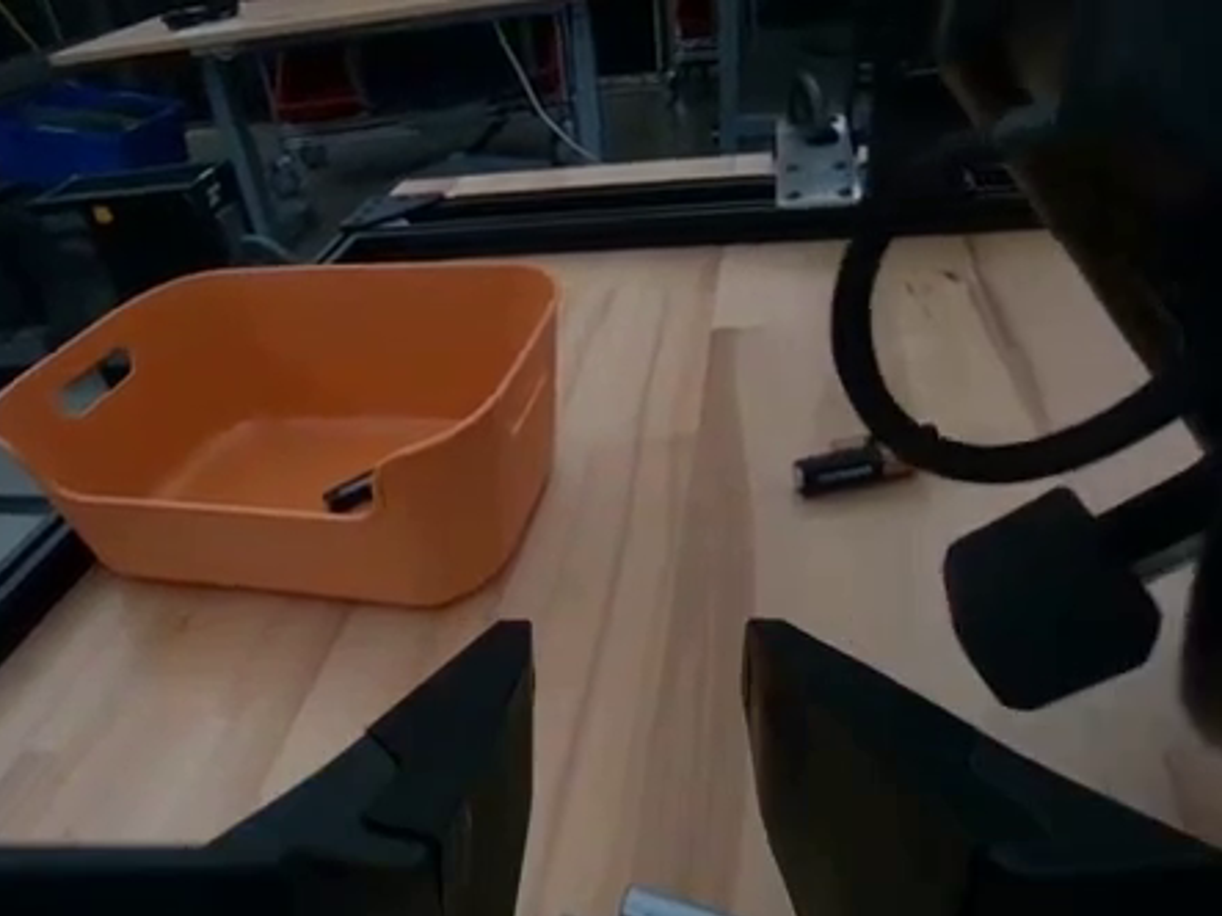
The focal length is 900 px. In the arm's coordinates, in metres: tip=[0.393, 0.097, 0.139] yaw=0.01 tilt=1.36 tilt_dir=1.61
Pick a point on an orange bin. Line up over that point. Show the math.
Orange bin: at (302, 440)
Spot straight below the gripper: below the image
Gap right in the image ≈ -0.148 m
Gap up in the image ≈ 0.300 m
Image right, in the arm's axes = (cos(yaw), sin(yaw)) = (cos(0.01), sin(0.01)) = (1.000, 0.010)
Image up, in the arm's axes = (-sin(yaw), cos(yaw)) = (-0.010, 1.000)
Move = gap right × image right + gap up × image up = -0.148 × (1.000, 0.010) + 0.300 × (-0.010, 1.000) = (-0.151, 0.299) m
Target = tip + move = (0.393, 0.097) + (-0.151, 0.299) = (0.242, 0.396) m
Distance to move = √((-0.151)² + 0.299²) = 0.335 m
Already lined up (within 0.02 m)? 0.335 ≥ 0.02, so no
